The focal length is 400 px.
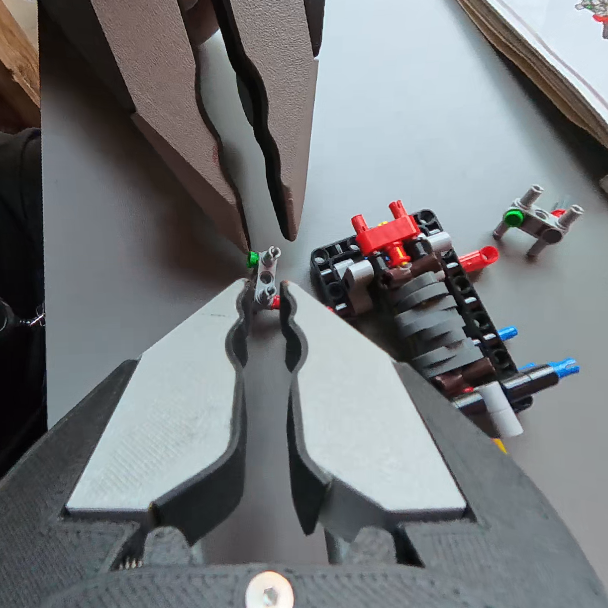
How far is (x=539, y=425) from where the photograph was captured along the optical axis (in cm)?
16.1

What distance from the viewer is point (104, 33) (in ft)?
0.394

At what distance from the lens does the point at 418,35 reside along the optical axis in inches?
8.74

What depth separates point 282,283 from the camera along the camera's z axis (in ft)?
0.454

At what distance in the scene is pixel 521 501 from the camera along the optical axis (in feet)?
0.223

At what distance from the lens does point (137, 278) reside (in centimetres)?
17.5

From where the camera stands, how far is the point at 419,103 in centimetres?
20.8

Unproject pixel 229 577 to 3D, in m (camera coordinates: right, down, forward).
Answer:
(-0.010, 0.035, 0.049)

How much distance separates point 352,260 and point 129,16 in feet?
0.366

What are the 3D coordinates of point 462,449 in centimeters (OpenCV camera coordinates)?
(2.9, 2.7, 7.6)

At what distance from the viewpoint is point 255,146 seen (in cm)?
19.9

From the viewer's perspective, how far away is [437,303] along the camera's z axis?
0.476 ft

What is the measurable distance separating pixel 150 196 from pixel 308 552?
167 millimetres

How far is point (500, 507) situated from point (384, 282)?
0.095 meters

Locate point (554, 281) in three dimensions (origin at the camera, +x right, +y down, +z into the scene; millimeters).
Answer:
(104, -9, 181)

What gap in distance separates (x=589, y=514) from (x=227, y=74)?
0.820ft
